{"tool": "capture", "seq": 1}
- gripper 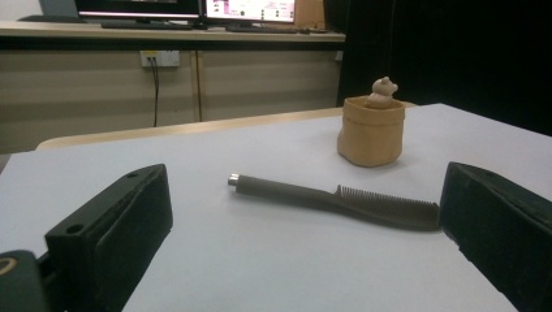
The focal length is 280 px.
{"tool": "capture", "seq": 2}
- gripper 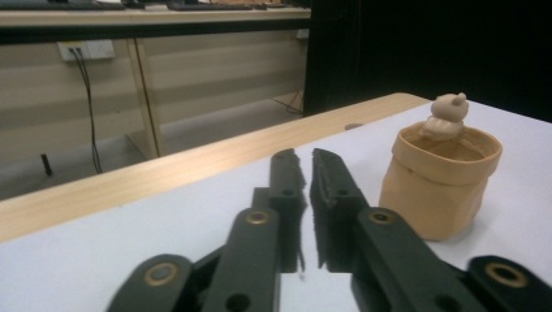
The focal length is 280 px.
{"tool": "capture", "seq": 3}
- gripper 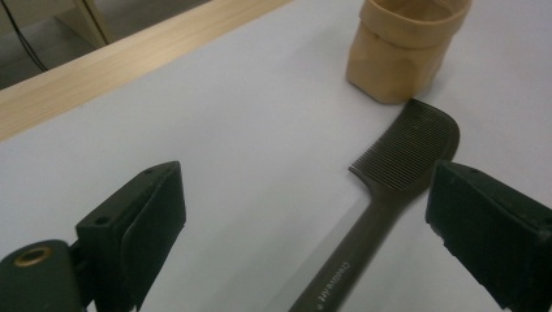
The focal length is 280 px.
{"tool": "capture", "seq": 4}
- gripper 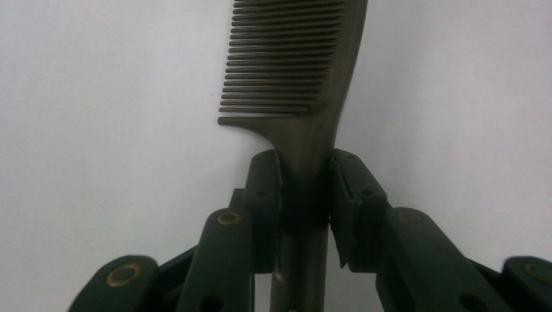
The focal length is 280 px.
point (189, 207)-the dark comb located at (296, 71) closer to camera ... the dark comb located at (296, 71)
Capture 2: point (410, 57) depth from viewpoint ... 106 cm
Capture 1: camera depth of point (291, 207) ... 28 cm
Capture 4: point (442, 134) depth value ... 12 cm
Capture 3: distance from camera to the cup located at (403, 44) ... 19 cm
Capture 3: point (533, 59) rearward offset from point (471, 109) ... 4 cm
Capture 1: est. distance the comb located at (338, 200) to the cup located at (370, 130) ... 11 cm
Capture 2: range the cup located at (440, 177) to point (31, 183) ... 156 cm
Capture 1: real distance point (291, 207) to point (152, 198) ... 21 cm
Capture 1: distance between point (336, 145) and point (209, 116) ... 125 cm
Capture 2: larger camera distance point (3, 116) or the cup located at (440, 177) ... point (3, 116)
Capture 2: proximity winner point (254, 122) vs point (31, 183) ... point (31, 183)
